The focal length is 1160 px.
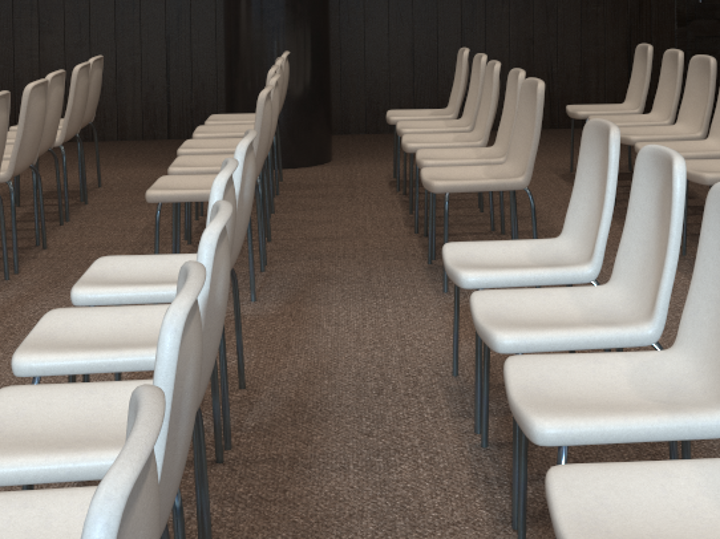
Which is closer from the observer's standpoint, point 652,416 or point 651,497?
point 651,497

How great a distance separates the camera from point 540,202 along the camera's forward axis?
7.08m

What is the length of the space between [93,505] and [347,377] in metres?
3.00

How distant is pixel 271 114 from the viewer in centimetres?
519

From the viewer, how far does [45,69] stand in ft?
32.7

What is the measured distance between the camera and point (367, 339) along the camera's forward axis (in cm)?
461

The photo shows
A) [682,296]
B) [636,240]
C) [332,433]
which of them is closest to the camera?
[636,240]

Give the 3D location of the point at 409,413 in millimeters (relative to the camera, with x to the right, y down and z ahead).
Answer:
(160, 440, 3861)

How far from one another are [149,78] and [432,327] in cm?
599

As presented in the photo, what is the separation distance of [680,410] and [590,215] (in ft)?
4.77

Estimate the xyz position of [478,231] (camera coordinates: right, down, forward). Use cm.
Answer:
(64, -20, 635)

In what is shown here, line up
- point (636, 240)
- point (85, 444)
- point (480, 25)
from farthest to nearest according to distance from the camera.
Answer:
point (480, 25)
point (636, 240)
point (85, 444)

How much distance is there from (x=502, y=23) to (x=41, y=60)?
400 centimetres

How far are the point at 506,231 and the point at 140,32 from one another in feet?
15.9

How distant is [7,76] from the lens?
32.7 feet

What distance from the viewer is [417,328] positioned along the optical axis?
472 centimetres

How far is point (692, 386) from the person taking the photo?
8.78 ft

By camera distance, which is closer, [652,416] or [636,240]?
[652,416]

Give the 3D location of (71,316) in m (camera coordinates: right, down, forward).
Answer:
(-0.78, 0.12, 3.30)

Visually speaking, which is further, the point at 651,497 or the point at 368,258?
the point at 368,258

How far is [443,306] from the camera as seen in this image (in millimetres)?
5006

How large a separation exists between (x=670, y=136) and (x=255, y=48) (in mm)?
3237

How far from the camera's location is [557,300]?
335 cm
